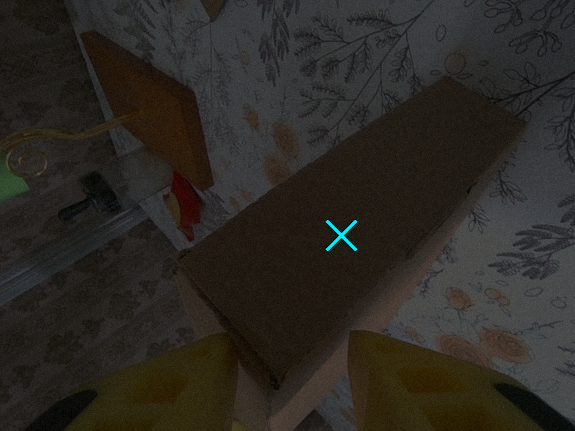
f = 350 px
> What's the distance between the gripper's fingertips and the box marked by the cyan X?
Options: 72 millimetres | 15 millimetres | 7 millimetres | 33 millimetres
33 millimetres
